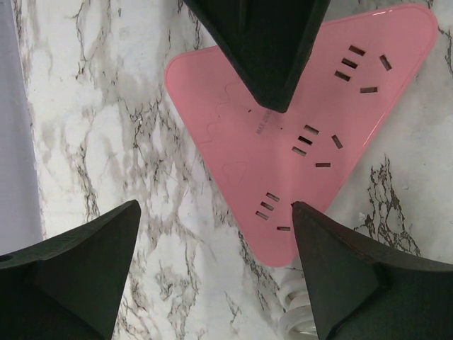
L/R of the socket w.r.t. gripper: Right
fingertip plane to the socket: 2 cm
